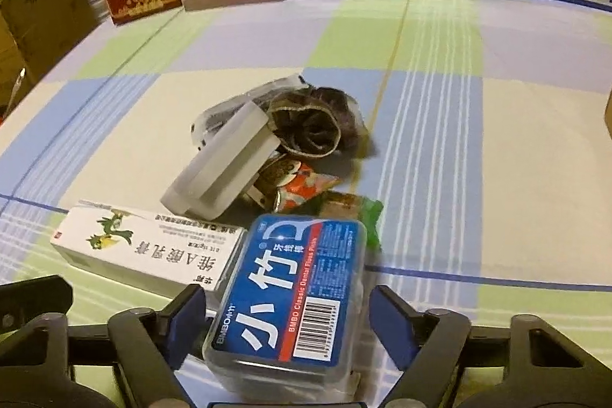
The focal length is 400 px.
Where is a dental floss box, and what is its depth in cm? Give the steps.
Pixel: (287, 298)
Edge pixels: (221, 304), (359, 315)
Size in pixels = sqrt((359 - 221)^2 + (315 - 304)^2) = 138 px
True size ≈ 5.5 cm
Distance = focal length * true size / size in pixels = 400 * 5.5 / 138 = 15.9 cm
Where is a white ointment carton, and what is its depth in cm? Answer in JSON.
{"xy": [148, 248], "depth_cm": 20.3}
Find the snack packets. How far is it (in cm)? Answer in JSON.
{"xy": [303, 187], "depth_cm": 21.1}
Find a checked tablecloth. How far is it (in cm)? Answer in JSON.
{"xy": [492, 168], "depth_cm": 22.0}
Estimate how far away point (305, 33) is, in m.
0.36
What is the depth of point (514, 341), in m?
0.07
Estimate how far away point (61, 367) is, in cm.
6.3
